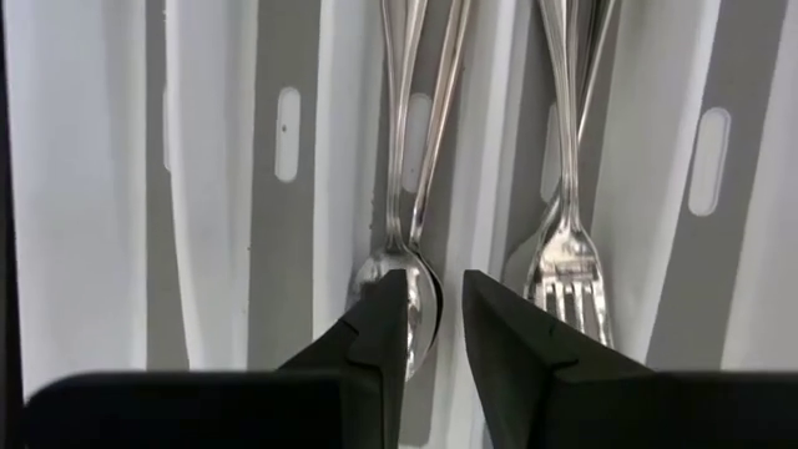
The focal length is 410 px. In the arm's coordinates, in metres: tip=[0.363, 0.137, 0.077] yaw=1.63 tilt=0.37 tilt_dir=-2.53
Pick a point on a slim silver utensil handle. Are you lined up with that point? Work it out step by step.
Slim silver utensil handle: pixel (437, 116)
Where the gripper would land: (452, 259)
Error right in the image ≈ -0.007 m
Error up in the image ≈ 0.061 m
Image right, in the arm's axes = (cos(yaw), sin(yaw)) = (cos(1.63), sin(1.63)) = (-0.059, 0.998)
Image up, in the arm's axes = (-sin(yaw), cos(yaw)) = (-0.998, -0.059)
Move = error right × image right + error up × image up = -0.007 × (-0.059, 0.998) + 0.061 × (-0.998, -0.059) = (-0.060, -0.011) m
New position = tip + move = (0.363, 0.137) + (-0.060, -0.011) = (0.303, 0.126) m
Distance to move = √((-0.060)² + (-0.011)²) = 0.061 m
Lined up (within 0.02 m)? 0.061 ≥ 0.02, so no
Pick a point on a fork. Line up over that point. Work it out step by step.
Fork: pixel (566, 275)
Where the gripper would land: (452, 259)
Error right in the image ≈ 0.044 m
Error up in the image ≈ -0.003 m
Image right, in the arm's axes = (cos(yaw), sin(yaw)) = (cos(1.63), sin(1.63)) = (-0.059, 0.998)
Image up, in the arm's axes = (-sin(yaw), cos(yaw)) = (-0.998, -0.059)
Move = error right × image right + error up × image up = 0.044 × (-0.059, 0.998) + (-0.003) × (-0.998, -0.059) = (0.000, 0.044) m
New position = tip + move = (0.363, 0.137) + (0.000, 0.044) = (0.363, 0.181) m
Distance to move = √(0.000² + 0.044²) = 0.044 m
Lined up before moving (within 0.02 m)? 0.044 ≥ 0.02, so no
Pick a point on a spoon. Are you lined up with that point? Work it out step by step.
Spoon: pixel (392, 257)
Where the gripper would land: (452, 259)
Error right in the image ≈ -0.025 m
Error up in the image ≈ 0.001 m
Image right, in the arm's axes = (cos(yaw), sin(yaw)) = (cos(1.63), sin(1.63)) = (-0.059, 0.998)
Image up, in the arm's axes = (-sin(yaw), cos(yaw)) = (-0.998, -0.059)
Move = error right × image right + error up × image up = -0.025 × (-0.059, 0.998) + 0.001 × (-0.998, -0.059) = (0.000, -0.025) m
New position = tip + move = (0.363, 0.137) + (0.000, -0.025) = (0.363, 0.112) m
Distance to move = √(0.000² + (-0.025)²) = 0.025 m
Lined up (within 0.02 m)? 0.025 ≥ 0.02, so no
